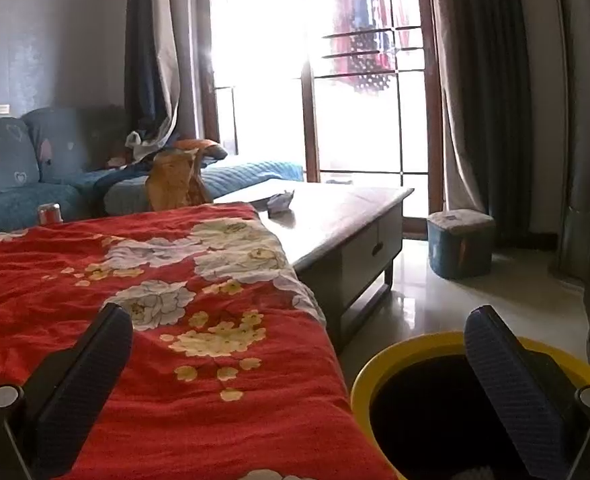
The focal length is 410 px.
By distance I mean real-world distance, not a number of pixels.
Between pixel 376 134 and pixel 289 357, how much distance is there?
2.260m

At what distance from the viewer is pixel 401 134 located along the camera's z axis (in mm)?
2327

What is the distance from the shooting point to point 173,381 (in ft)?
0.988

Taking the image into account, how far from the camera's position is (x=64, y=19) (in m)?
2.679

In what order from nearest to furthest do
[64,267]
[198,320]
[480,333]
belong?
[480,333], [198,320], [64,267]

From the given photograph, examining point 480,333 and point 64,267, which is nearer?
point 480,333

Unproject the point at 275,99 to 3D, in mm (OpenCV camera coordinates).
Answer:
(-135, -940, 2654)

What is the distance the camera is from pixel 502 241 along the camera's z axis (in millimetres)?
1881

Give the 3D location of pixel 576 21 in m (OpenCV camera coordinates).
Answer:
(1.144, -0.843, 1.196)

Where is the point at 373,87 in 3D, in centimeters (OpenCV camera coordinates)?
(47.3, -91.1, 232.9)

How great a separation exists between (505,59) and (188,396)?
1.919 metres

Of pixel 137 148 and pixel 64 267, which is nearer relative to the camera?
pixel 64 267

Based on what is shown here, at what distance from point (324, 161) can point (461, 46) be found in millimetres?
1212

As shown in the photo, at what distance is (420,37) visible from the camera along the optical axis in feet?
6.792

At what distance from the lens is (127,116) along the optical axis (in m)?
2.693

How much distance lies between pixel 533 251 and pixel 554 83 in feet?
2.761

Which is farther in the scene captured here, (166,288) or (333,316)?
(333,316)

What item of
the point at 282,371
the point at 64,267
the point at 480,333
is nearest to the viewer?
the point at 480,333

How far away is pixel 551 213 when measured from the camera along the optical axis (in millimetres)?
1763

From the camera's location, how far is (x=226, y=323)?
1.279ft

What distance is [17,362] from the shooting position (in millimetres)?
311

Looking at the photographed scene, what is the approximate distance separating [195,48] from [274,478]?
9.754 ft

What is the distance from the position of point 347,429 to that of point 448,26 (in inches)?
74.22
